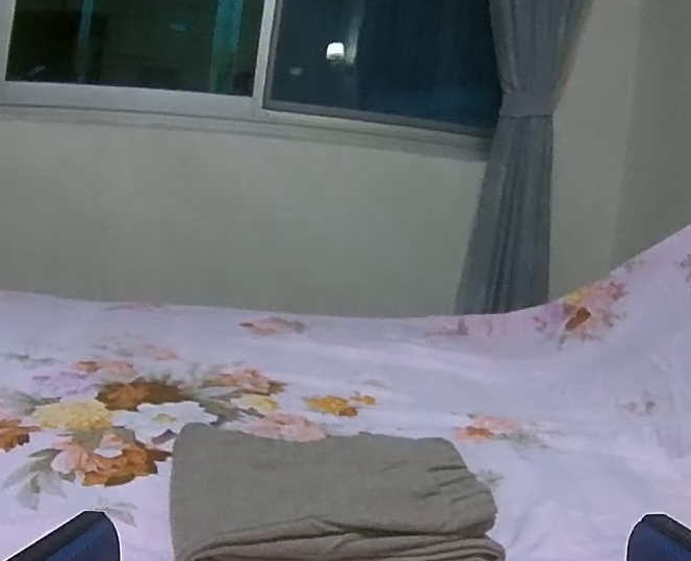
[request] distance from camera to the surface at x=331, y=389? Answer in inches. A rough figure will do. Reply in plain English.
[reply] The distance between the lens and the surface at x=331, y=389 is 45 inches.
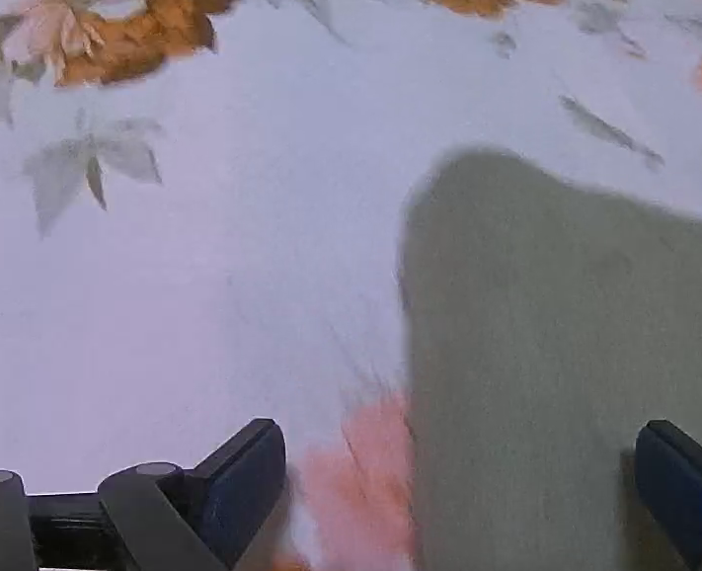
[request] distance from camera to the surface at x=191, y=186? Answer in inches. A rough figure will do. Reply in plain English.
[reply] The distance between the lens and the surface at x=191, y=186 is 11 inches.
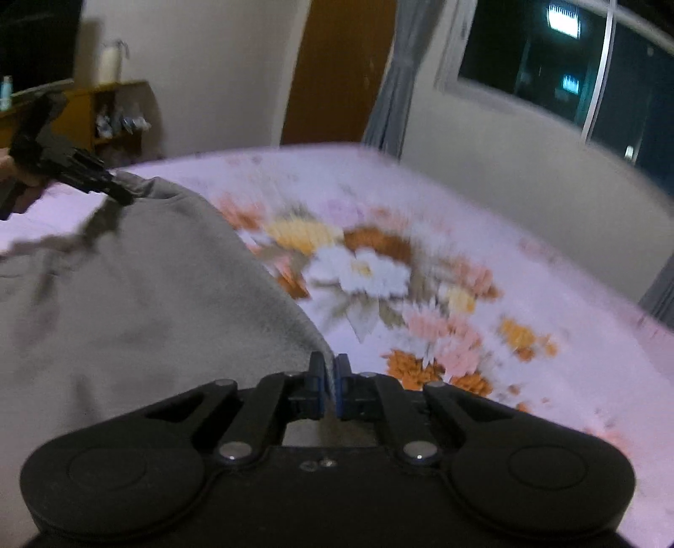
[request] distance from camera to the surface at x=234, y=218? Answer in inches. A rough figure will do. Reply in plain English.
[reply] The distance between the lens and the surface at x=234, y=218 is 19 inches.
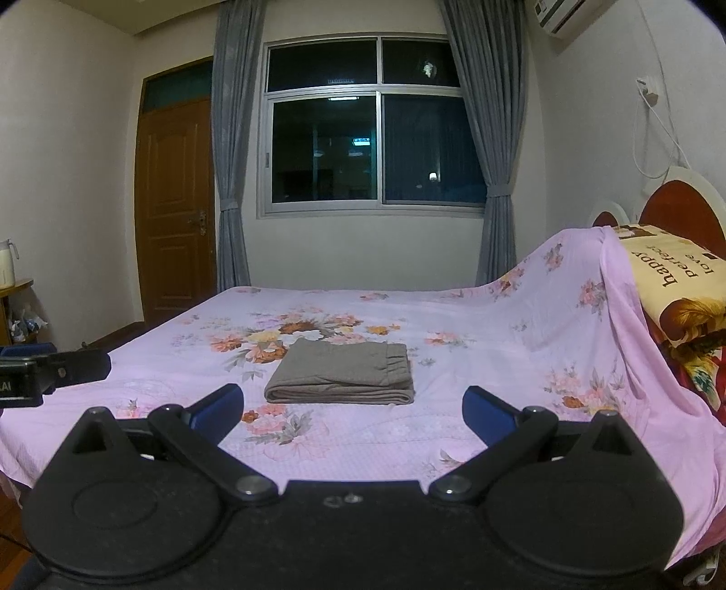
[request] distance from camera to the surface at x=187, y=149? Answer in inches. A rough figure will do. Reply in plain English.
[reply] The distance between the lens and the surface at x=187, y=149 is 84 inches.
